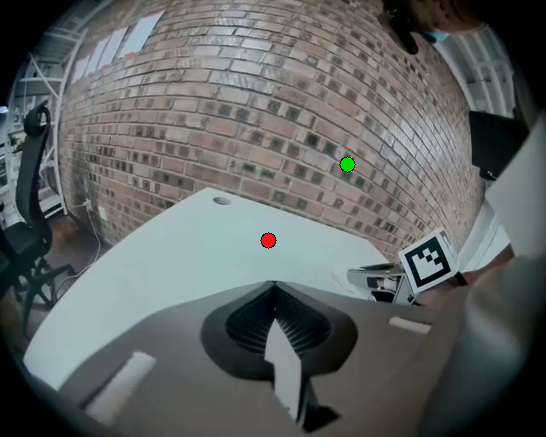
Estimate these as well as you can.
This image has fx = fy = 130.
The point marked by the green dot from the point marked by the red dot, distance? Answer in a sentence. The 3D distance between the point marked by the green dot and the point marked by the red dot comes to 432 millimeters.
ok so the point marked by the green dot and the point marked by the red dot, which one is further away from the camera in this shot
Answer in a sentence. Given the point marked by the green dot and the point marked by the red dot, the farther one from the lens is the point marked by the green dot.
